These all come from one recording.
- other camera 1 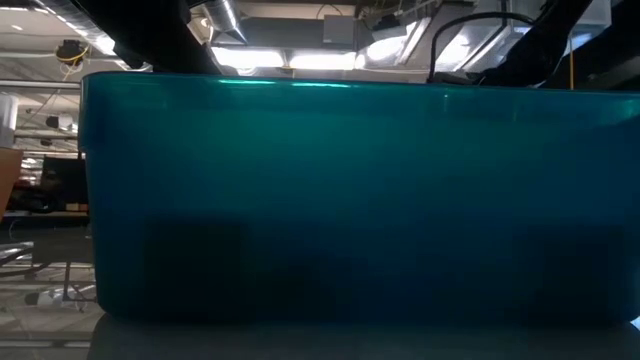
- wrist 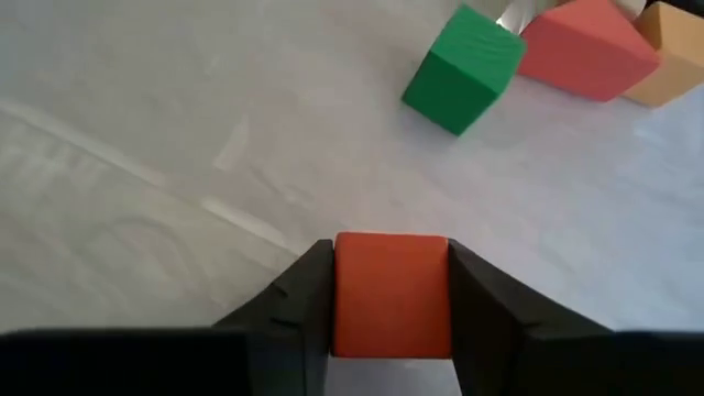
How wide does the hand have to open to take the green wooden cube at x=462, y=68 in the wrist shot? 30 mm
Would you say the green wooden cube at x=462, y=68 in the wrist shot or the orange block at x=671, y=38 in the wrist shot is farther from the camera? the orange block
